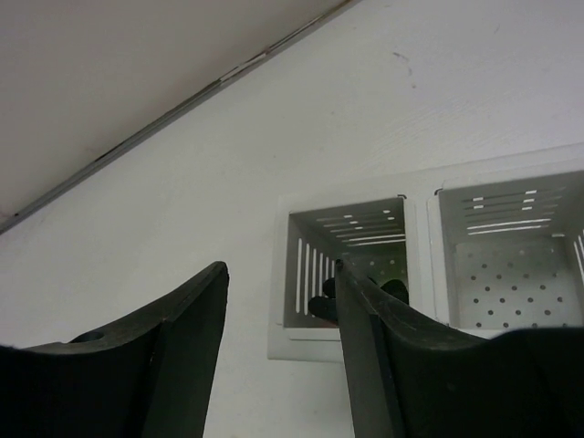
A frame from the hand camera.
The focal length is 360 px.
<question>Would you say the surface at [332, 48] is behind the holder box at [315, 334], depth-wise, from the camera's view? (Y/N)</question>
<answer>Y</answer>
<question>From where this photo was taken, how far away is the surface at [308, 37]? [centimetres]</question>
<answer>48.7 centimetres</answer>
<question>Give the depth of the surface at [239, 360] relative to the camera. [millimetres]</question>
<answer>362 millimetres</answer>
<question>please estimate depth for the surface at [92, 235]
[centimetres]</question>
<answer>54.9 centimetres</answer>
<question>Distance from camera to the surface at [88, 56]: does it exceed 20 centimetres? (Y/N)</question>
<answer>Y</answer>
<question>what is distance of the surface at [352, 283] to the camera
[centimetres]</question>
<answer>11.4 centimetres</answer>
